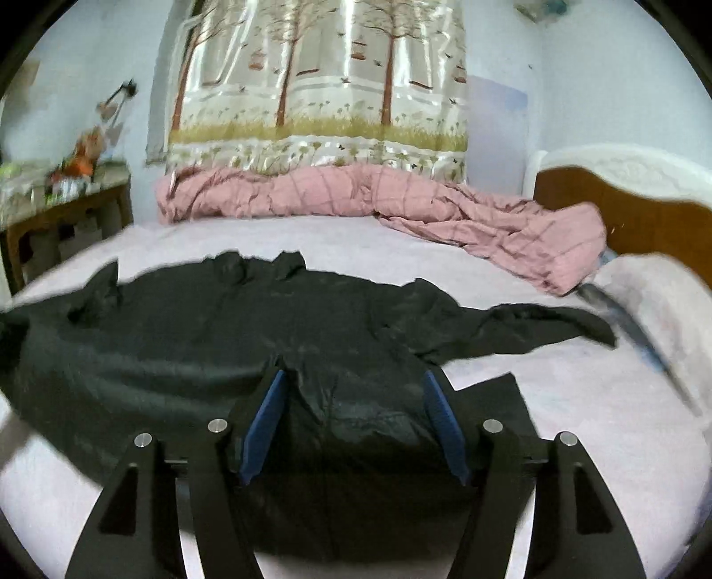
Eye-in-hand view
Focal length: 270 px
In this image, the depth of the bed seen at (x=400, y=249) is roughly 700 millimetres.
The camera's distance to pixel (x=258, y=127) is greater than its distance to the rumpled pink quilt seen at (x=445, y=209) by 293 millimetres.
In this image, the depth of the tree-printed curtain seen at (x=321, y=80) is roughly 923 millimetres.
